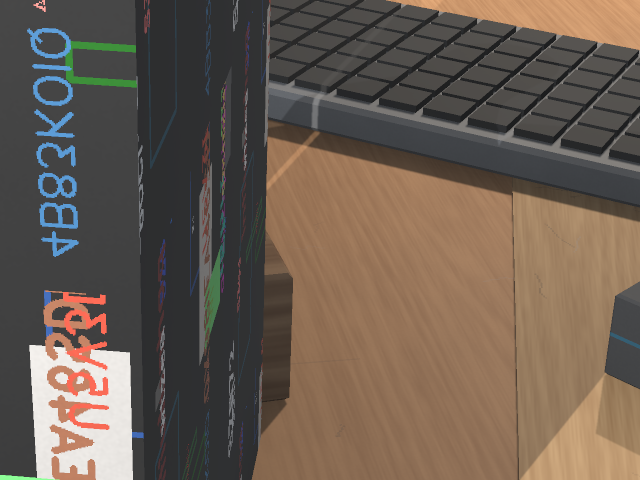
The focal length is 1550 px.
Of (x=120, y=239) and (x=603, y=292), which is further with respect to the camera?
(x=603, y=292)

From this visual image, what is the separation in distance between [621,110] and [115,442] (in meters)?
0.412

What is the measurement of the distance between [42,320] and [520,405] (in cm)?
24.7

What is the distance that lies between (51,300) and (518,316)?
290 millimetres

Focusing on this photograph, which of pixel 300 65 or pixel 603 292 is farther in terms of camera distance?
pixel 300 65

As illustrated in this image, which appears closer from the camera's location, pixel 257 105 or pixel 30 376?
pixel 30 376

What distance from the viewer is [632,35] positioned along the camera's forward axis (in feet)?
2.444

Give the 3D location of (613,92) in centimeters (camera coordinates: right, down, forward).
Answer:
(11.9, -6.0, 62.9)

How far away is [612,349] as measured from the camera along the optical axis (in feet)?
1.516

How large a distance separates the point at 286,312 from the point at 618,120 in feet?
0.716

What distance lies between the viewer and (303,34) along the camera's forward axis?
677 mm

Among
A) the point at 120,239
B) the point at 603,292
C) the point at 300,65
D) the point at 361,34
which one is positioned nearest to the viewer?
the point at 120,239

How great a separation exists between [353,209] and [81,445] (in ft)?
1.095

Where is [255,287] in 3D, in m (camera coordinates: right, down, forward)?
(-0.016, 0.012, 0.388)

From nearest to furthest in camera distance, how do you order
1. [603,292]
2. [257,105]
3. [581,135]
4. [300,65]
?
[257,105], [603,292], [581,135], [300,65]

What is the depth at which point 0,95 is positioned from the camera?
212mm

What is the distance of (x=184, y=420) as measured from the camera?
278 mm

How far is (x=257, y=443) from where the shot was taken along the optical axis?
42.4 centimetres

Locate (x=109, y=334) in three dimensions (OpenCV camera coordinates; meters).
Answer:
(-0.031, 0.014, 0.228)

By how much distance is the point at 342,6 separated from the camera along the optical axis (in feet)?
2.333

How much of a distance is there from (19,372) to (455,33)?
1.565ft

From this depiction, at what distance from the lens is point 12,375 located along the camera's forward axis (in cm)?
23.3

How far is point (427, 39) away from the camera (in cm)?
67.6
